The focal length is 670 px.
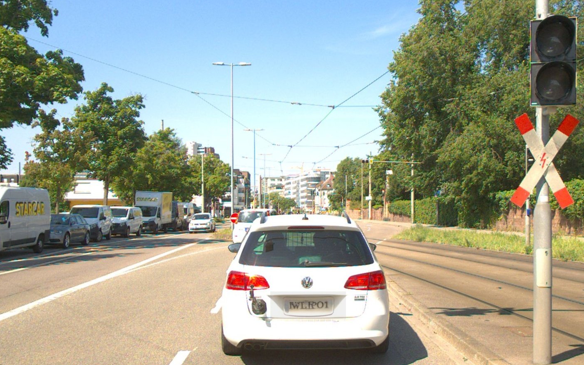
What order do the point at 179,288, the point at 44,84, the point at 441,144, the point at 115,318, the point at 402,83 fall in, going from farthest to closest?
1. the point at 402,83
2. the point at 441,144
3. the point at 44,84
4. the point at 179,288
5. the point at 115,318

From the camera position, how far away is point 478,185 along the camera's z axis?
45609 millimetres

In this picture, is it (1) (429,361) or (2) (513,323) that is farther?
(2) (513,323)

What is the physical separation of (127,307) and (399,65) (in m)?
43.7

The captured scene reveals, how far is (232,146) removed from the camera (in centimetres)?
4150

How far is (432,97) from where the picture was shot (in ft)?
158

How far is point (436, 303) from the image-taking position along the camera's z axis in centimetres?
1035

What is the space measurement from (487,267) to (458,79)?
1338 inches

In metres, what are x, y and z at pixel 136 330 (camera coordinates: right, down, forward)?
(-2.05, 1.85, 8.75)

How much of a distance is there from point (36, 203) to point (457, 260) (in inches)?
641

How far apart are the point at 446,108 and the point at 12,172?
29082 millimetres

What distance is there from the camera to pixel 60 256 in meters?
25.6

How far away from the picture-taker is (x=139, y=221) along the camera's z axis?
45183 mm

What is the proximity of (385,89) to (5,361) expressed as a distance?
46865 mm

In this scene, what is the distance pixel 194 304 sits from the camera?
36.5 ft

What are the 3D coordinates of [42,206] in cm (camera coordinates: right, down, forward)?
(-995, 90, 2673)

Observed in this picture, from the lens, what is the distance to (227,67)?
4212cm

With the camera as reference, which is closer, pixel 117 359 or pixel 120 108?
pixel 117 359

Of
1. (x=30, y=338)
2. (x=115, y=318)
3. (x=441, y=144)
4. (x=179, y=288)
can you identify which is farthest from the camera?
(x=441, y=144)

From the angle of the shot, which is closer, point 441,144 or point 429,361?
point 429,361

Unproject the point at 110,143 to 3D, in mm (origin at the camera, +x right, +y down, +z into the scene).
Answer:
(-12813, -2619, 47422)

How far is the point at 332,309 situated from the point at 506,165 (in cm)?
3996

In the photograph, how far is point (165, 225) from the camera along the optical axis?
54.5 metres
